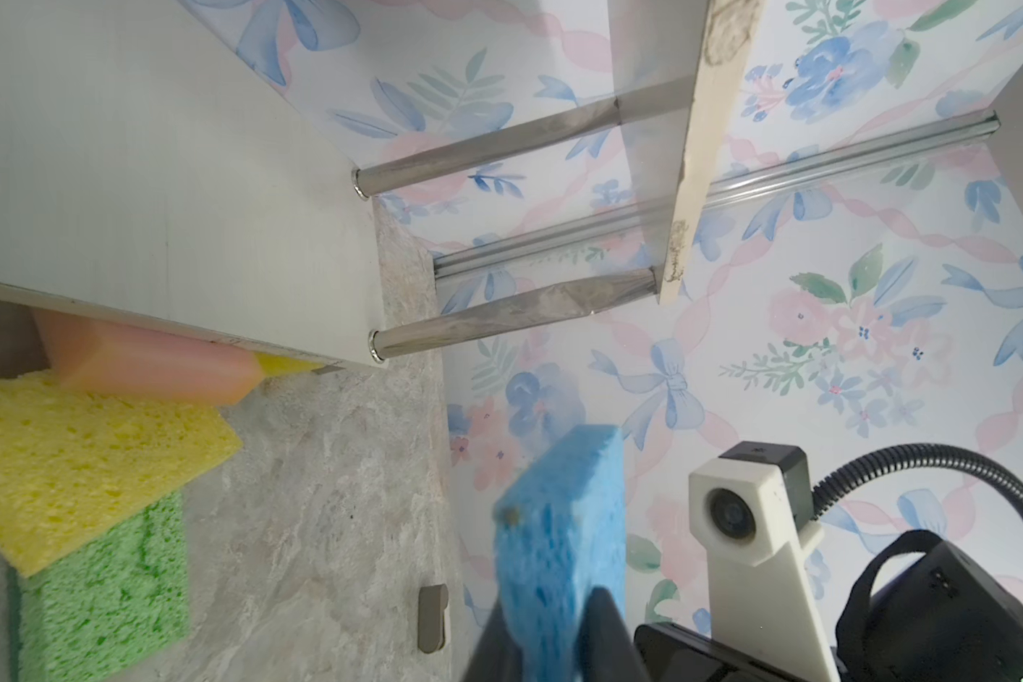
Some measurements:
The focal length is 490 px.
Q: If a sheet were pulled sideways across the picture so it covered the blue sponge at x=558, y=515 before the pink sponge at x=105, y=358, which side would it come from, left or right?
A: Right
Q: If a background remover erased everything farther away than the nearer of the blue sponge at x=558, y=515 and the pink sponge at x=105, y=358, would the blue sponge at x=558, y=515 be erased?
A: No
Q: If the photo is rotated 180 degrees, on which side of the tan-yellow sponge at x=52, y=460 does the blue sponge at x=558, y=515 appear, left or right?
A: Left
Q: From which side should air be blown at the pink sponge at x=105, y=358 to move it away from the photo's middle, left or right?
A: Right
Q: Rebuilding this photo as paper cutout layers, should the pink sponge at x=105, y=358 be placed in front of the blue sponge at x=558, y=515?
A: No
